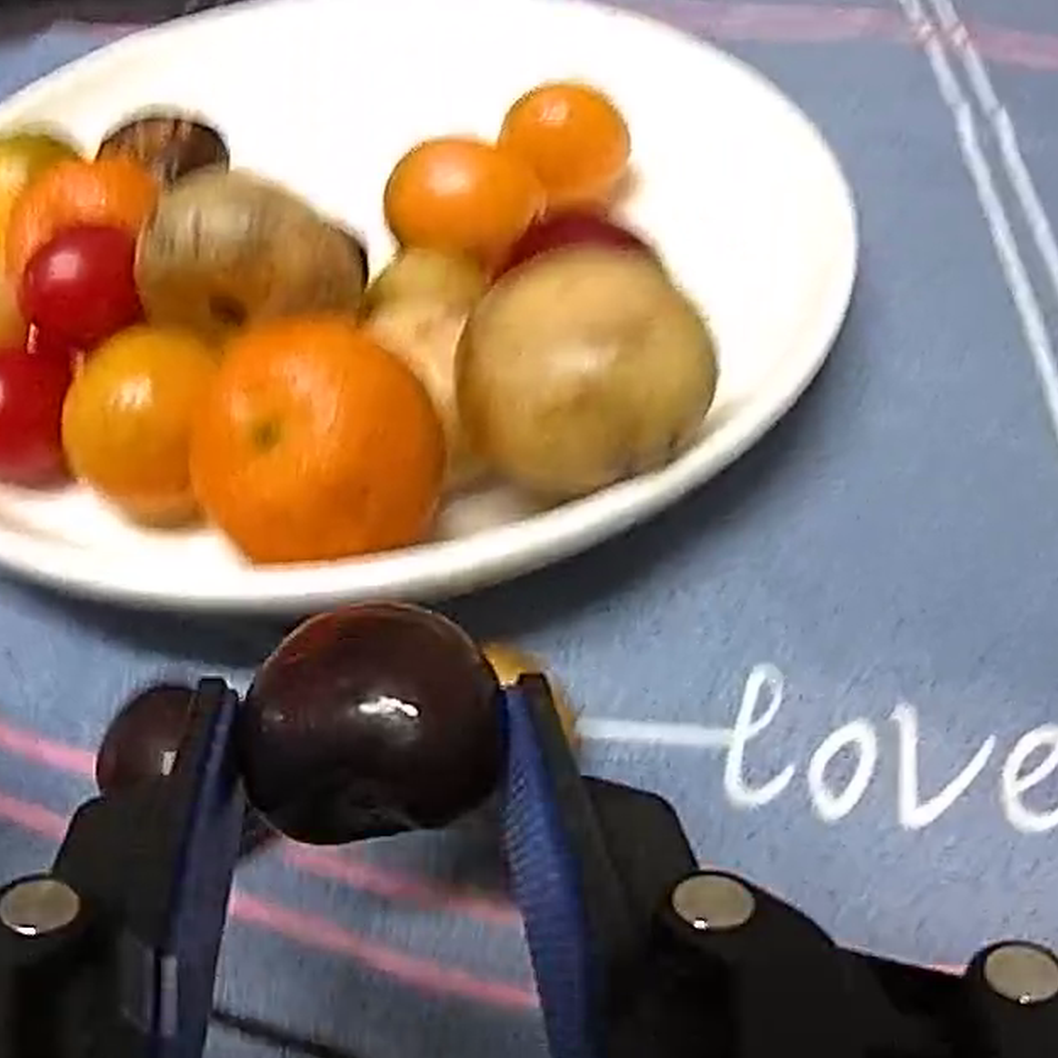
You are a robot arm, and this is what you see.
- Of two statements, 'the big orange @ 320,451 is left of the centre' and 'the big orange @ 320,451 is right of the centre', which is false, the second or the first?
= the second
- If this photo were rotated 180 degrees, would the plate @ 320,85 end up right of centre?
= yes
